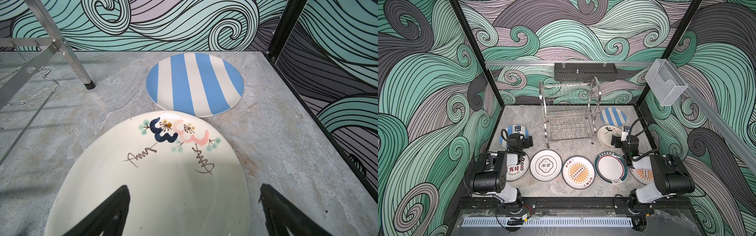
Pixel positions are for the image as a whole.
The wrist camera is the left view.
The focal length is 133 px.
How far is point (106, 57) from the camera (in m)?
0.343
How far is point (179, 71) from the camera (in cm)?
30.6
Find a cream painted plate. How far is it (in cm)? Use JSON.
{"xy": [152, 173], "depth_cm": 17.3}
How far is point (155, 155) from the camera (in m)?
0.183
